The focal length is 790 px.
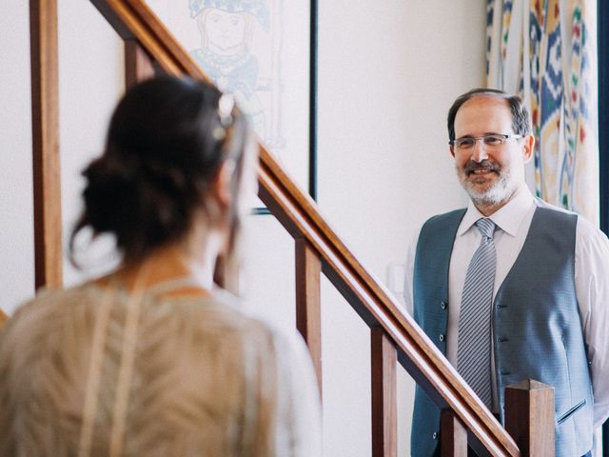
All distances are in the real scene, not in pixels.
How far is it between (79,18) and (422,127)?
4.54ft

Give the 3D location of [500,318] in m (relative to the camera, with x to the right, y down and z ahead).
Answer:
(0.52, 0.24, 2.11)

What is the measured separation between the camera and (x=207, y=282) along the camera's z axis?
2.77ft

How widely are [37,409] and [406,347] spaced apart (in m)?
0.74

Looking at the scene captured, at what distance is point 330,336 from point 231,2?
1236 millimetres

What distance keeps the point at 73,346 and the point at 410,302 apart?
187cm

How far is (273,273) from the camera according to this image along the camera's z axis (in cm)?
276

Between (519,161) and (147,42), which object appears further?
(519,161)

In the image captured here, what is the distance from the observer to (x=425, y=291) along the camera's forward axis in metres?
2.30

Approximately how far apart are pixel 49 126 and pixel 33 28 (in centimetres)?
14

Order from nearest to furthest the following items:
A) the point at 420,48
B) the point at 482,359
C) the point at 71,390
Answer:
the point at 71,390 < the point at 482,359 < the point at 420,48

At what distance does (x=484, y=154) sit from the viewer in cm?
227

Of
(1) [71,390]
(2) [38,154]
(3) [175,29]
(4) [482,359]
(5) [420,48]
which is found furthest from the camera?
(5) [420,48]

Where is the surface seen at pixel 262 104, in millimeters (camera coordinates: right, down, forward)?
(-150, -439, 2789)

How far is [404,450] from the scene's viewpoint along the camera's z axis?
307cm

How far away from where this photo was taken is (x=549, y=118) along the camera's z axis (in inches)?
108

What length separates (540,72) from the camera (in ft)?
9.15

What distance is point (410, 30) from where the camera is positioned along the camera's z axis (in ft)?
10.1

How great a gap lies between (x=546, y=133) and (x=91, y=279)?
2.25 meters

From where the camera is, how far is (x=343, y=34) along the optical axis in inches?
116

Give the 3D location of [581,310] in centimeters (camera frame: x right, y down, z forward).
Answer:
(74, 22, 210)

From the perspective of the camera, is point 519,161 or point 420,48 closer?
point 519,161

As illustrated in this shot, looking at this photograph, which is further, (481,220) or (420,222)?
(420,222)
